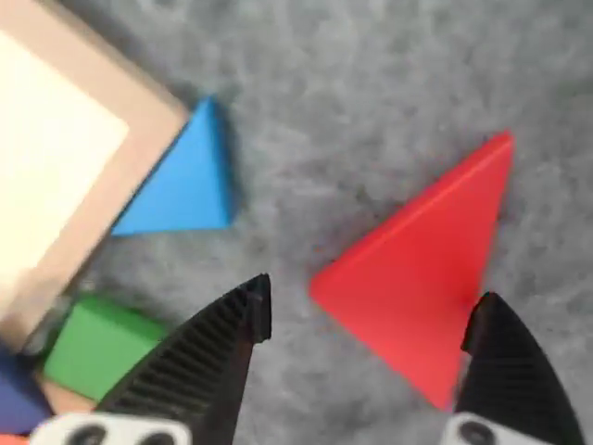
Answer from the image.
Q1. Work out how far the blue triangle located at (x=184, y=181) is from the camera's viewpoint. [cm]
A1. 11 cm or so.

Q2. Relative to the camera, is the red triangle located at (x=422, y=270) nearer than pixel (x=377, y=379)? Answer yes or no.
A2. yes

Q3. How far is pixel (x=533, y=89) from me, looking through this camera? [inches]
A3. I'd say 4 in.

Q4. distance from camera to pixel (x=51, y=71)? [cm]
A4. 10 cm.

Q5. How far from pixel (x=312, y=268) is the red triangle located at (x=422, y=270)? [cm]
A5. About 3 cm.

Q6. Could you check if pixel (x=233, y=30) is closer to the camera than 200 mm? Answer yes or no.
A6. yes

